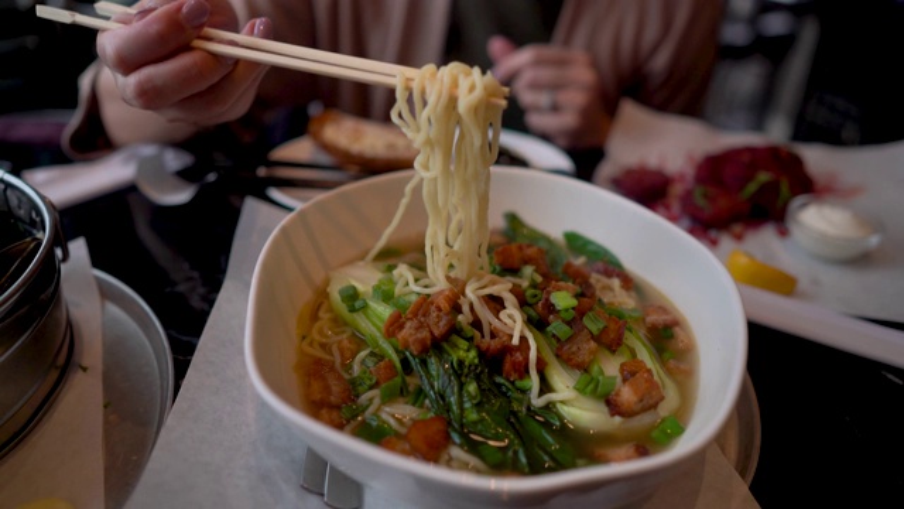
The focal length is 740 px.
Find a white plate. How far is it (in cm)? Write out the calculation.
Pixel: (509, 140)
Edges: (266, 191), (562, 151)
Span in the image = √((562 - 266)² + (191 - 151)²) = 299 px
Actual span ≈ 22.5 cm
Distance = focal length · actual span / span in the image = 740 · 22.5 / 299 = 55.7 cm
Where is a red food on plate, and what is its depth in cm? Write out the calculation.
Pixel: (722, 187)
Edges: (620, 192), (812, 180)
Span in the image = √((812 - 620)² + (192 - 180)²) = 192 px
Actual span ≈ 14.5 cm
Distance = focal length · actual span / span in the image = 740 · 14.5 / 192 = 55.9 cm
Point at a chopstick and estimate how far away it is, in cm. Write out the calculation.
Pixel: (253, 54)
Edges: (36, 9), (406, 74)
Span in the image = √((406 - 36)² + (74 - 9)²) = 376 px
Actual span ≈ 17.0 cm
Distance = focal length · actual span / span in the image = 740 · 17.0 / 376 = 33.5 cm
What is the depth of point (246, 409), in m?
0.323
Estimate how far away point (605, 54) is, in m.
0.635
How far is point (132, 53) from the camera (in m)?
0.343
